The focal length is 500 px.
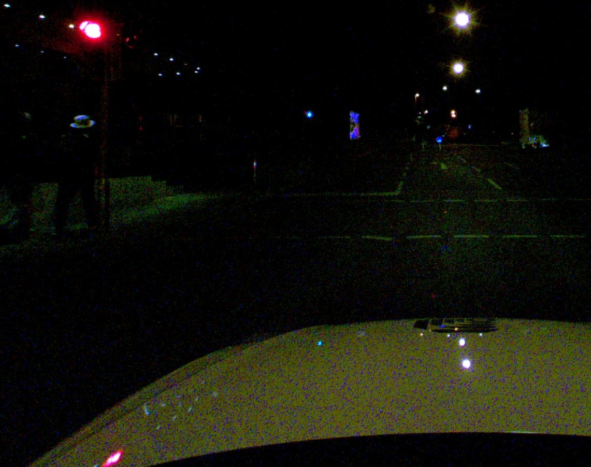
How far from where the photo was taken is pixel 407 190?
13022 mm

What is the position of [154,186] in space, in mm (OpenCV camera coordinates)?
(-3078, -1118, 13105)

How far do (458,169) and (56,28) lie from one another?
1492 cm

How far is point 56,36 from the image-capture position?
9.61 metres

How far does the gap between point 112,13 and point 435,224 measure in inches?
277

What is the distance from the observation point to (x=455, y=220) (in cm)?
847

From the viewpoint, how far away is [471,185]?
45.6 feet

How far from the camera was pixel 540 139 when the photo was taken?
28.0 meters

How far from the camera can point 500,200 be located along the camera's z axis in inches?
411

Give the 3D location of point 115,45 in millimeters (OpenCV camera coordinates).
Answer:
(-2664, -2843, 8435)

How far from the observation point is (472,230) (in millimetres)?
7528

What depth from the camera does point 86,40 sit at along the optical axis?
9689 mm

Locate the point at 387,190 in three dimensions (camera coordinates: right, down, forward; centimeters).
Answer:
(237, -100, 1320)

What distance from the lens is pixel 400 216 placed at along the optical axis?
9.22 meters
